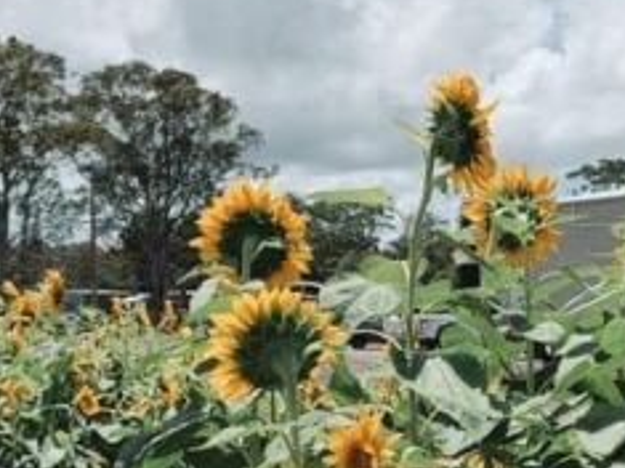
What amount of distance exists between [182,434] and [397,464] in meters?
0.39

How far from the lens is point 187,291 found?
2372 mm

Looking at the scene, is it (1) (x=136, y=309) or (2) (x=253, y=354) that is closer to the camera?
(2) (x=253, y=354)

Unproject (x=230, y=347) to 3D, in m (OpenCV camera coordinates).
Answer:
(-0.10, 0.13, 1.79)

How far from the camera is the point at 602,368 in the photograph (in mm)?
1759

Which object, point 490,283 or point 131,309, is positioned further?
point 131,309

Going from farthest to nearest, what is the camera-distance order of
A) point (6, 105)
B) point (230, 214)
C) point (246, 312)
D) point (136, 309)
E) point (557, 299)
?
point (6, 105), point (136, 309), point (557, 299), point (230, 214), point (246, 312)

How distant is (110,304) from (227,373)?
16.2 feet

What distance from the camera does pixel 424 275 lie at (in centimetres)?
204

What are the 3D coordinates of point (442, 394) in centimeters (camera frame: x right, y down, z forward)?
(14, 18, 165)

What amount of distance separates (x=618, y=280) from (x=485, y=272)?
18cm

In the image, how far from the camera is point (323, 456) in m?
2.00

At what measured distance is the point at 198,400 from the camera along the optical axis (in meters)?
3.48

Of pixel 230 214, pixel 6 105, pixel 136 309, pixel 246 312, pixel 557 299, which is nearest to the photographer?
pixel 246 312

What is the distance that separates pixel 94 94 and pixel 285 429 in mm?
44632

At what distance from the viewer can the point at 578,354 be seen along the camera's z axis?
176 cm

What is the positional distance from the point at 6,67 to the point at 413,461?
141ft

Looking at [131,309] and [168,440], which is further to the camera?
[131,309]

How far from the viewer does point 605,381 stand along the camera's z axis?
1.79 meters

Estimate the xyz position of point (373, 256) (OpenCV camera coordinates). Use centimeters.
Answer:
(8, 3, 198)

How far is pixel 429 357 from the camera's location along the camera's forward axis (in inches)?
70.4

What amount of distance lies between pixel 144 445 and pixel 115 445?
2.22 m

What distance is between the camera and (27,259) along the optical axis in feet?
159
